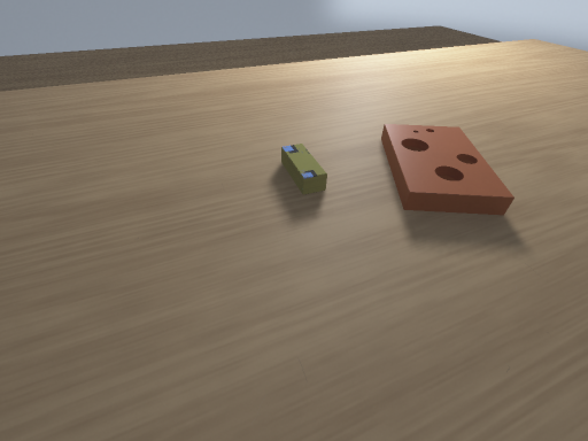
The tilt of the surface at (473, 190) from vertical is 88 degrees.
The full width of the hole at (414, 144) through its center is 0.04 m.
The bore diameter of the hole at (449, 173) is 0.03 m.
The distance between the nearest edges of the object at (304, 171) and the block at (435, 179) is 0.09 m.
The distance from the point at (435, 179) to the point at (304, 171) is 0.15 m.
